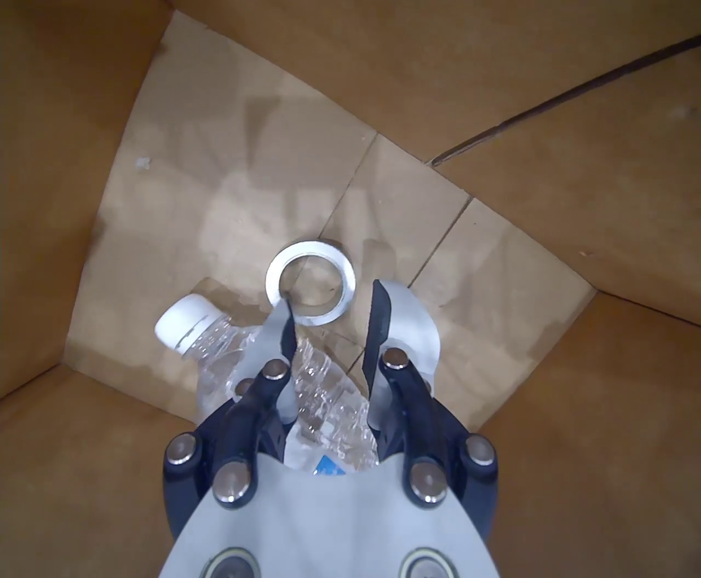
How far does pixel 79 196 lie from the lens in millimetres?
137

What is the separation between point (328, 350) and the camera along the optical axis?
0.599ft

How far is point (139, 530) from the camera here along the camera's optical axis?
0.12 metres

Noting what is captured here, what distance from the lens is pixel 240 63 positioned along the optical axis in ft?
0.43

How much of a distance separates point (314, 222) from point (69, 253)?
0.14 meters

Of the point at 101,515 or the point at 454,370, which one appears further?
the point at 454,370

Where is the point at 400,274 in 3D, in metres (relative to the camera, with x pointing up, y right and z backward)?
(0.008, 0.036, -0.170)

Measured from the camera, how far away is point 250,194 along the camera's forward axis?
152 mm

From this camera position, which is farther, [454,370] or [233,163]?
[454,370]

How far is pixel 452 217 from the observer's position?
16.1cm

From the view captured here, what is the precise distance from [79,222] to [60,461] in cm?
12.9

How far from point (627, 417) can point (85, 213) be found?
1.018 ft

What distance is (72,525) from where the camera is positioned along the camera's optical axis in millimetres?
107

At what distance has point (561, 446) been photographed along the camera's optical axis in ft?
0.47

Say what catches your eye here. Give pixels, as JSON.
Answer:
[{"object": "silver ring", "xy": [309, 245]}, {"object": "clear plastic bottle", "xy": [219, 356]}]

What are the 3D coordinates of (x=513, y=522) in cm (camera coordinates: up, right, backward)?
(-14.0, 10.1, -14.9)

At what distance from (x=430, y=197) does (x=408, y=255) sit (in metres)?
0.04
